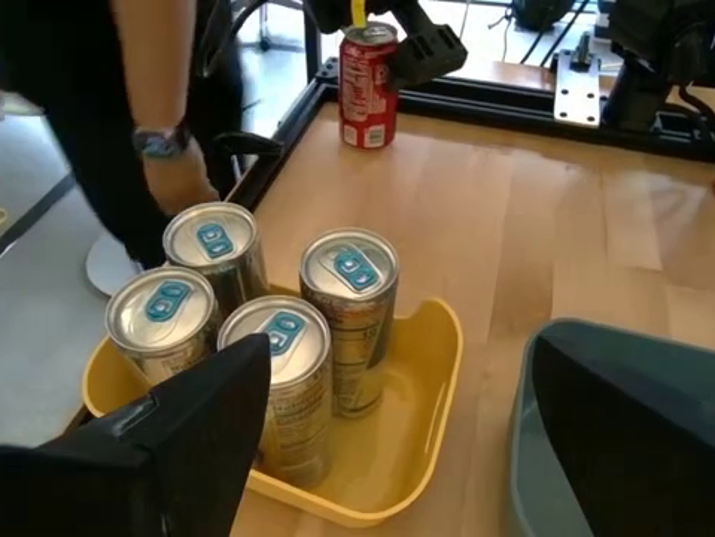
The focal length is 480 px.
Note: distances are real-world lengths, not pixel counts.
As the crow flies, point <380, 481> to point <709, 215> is 42.6cm.
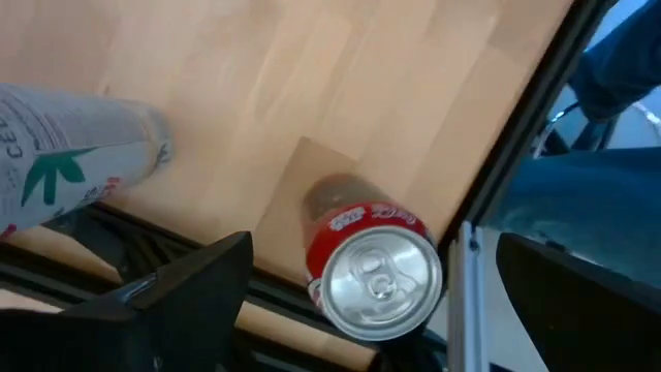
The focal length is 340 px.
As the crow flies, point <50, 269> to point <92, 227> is 5.7cm.
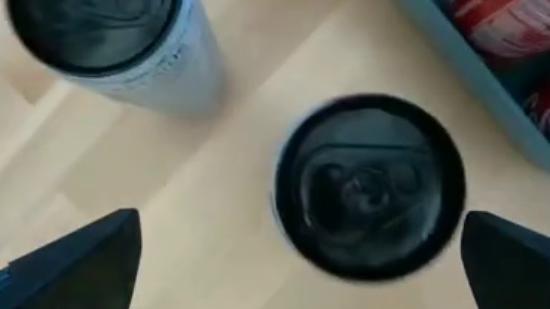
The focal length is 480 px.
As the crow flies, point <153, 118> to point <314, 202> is 18.2cm.
